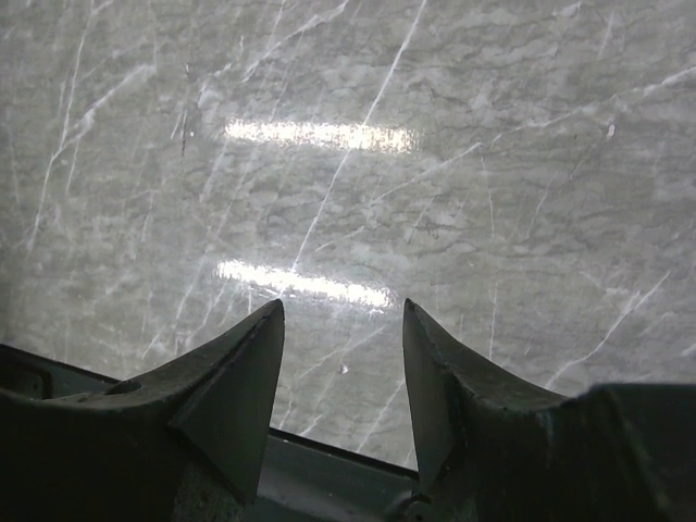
Say the depth of the point at column 198, row 422. [centimetres] Answer in JSON.
Answer: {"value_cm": 7.3}
Less than 50 centimetres between the lens and the point at column 156, row 263? Answer in JSON.
Answer: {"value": true}
How far is the point at column 448, row 158 located from the point at column 156, row 263, in centimetres? Answer in JSON.
Answer: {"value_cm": 28.7}
Camera distance of the point at column 628, row 289, in centimetres? Answer in JSON.
Answer: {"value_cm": 28.8}
Compare the depth of the point at column 589, row 154 and the point at column 263, row 120. Which is farther? Answer in JSON.
Answer: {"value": "point at column 263, row 120"}
